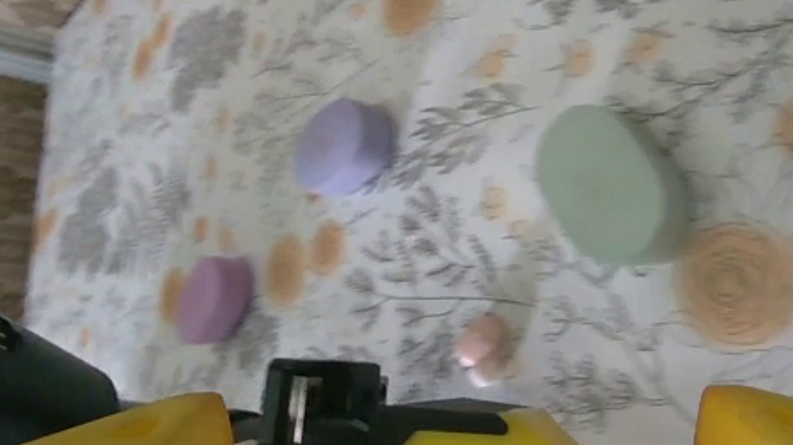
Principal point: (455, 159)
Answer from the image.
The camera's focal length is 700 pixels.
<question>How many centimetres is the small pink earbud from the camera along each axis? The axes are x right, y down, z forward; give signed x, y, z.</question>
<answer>(1.2, 7.2, 27.3)</answer>
